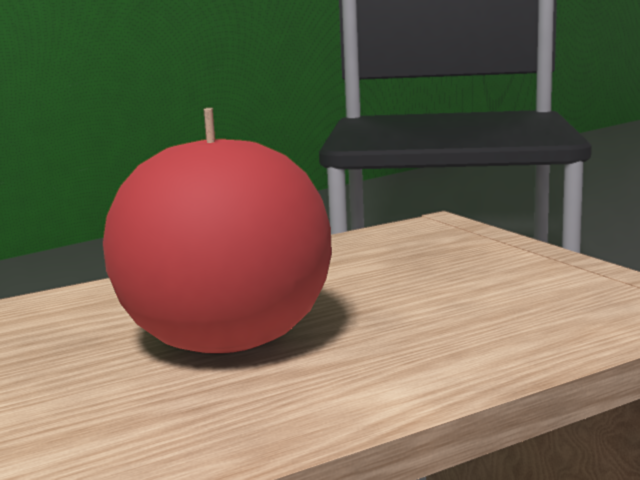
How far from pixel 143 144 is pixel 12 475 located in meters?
2.63

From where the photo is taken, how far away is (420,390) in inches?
9.67

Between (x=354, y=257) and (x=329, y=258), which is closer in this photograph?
(x=329, y=258)

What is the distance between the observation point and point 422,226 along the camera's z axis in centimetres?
41.3

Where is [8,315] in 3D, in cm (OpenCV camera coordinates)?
(-11.4, 2.8, 32.1)

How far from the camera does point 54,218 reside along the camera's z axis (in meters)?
2.63

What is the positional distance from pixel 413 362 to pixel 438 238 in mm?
136

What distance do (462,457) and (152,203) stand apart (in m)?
0.11

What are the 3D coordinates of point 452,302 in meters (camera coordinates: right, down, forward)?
(0.047, 0.022, 0.312)

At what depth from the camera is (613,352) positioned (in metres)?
0.26

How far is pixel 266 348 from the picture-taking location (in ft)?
0.92

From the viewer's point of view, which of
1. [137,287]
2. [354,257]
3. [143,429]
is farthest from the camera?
[354,257]

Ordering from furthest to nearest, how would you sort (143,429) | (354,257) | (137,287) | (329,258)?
1. (354,257)
2. (329,258)
3. (137,287)
4. (143,429)

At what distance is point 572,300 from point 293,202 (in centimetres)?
11.5

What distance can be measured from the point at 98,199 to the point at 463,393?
2578mm

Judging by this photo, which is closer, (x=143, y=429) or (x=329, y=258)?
(x=143, y=429)

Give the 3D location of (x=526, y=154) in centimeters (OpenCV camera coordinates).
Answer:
(32.5, -13.4, 137.7)

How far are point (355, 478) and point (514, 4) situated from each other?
160.9 centimetres

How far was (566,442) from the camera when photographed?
0.37 meters

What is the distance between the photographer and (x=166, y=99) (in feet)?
9.16

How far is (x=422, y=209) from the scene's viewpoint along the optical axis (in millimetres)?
2900

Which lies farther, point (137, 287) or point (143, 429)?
point (137, 287)

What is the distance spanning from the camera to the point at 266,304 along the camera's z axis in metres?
0.25
